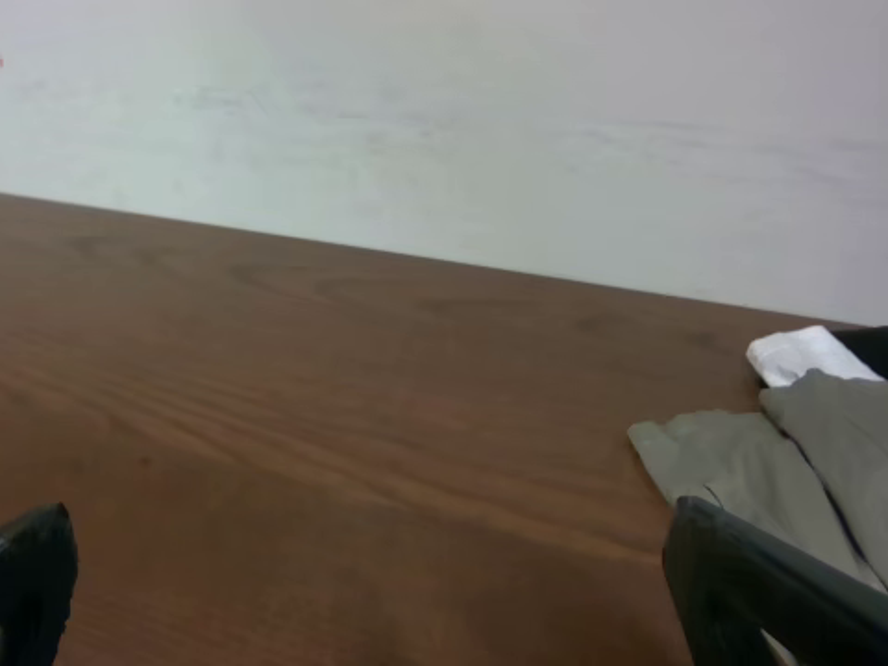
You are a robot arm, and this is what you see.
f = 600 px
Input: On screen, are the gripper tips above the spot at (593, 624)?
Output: yes
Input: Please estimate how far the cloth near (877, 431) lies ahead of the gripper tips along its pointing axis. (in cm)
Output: 18.6 cm
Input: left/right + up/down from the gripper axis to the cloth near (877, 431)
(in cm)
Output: 26.2 cm to the right and 10.3 cm down
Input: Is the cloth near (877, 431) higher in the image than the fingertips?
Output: yes
